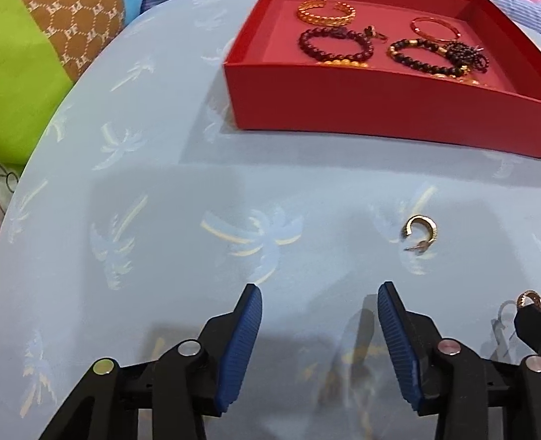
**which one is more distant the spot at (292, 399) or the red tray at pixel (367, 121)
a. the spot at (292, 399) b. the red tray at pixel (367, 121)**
b

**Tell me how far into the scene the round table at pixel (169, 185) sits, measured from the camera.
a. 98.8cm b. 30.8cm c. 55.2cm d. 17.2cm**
d

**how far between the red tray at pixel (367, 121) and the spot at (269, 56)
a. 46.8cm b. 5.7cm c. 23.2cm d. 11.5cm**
d

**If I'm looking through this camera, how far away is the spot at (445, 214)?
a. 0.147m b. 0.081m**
a

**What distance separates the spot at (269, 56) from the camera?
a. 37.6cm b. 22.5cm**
b

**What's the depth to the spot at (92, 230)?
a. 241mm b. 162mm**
b

